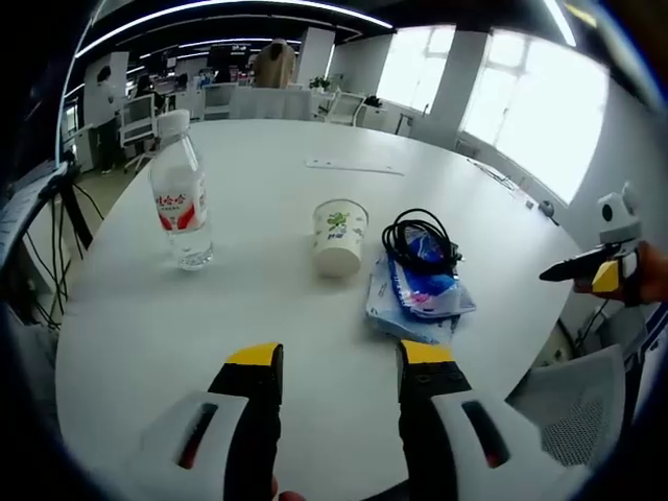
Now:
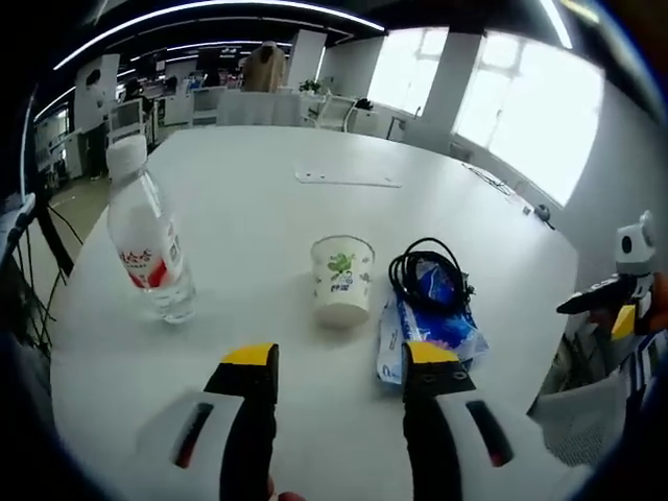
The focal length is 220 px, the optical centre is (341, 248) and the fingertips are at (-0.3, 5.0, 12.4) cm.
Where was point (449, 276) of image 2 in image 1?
[439, 244]
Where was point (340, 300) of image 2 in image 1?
[335, 245]
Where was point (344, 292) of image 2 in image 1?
[339, 239]
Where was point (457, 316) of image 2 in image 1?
[444, 275]
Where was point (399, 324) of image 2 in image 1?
[389, 278]
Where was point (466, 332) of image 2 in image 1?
[449, 284]
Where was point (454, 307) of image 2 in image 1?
[441, 267]
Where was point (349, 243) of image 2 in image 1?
[346, 205]
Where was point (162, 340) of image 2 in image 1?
[177, 286]
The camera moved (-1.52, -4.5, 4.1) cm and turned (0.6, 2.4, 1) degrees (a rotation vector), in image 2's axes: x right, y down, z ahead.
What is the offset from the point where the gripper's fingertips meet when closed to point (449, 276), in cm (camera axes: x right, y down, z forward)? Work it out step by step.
Match in image 1: (439, 244)
Lens distortion: too large to triangulate
Estimated depth ≈ 27.2 cm
Right of the camera ≈ 14.7 cm
Down from the camera ≈ 3.7 cm
Offset = (right, down, depth) - fingertips = (14.7, 3.7, 27.2) - (-0.3, 5.0, 12.4) = (15.0, -1.3, 14.8) cm
Would the fingertips close on that exact spot? no
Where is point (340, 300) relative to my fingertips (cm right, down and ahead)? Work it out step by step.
Match in image 1: (335, 245)
Lens distortion: small
Corrected for the turn = (335, 245) rotated by (-0.6, -2.4, -1) degrees = (326, 247)
Parallax in y = 247 - 300 = -53 px
Pixels from centre = 247 - 248 = -1 px
Depth = (focal length · move down - pixels from centre · move ahead) / parallax = (220 · (-4.5) - (-1) · 4.1) / (-53) = (-990 - (-4.1)) / (-53) = -985.9 / (-53) = 18.6 cm
Right of the camera = (x - centre x) · depth / focal length = (340 - 341) · 18.6 / 220 = -0.1 cm
Down from the camera = (y - centre y) · depth / focal length = (300 - 248) · 18.6 / 220 = 4.4 cm
Offset = (right, down, depth) - fingertips = (-0.1, 4.4, 18.6) - (-0.3, 5.0, 12.4) = (0.2, -0.6, 6.2) cm
Would the fingertips close on that exact spot? no
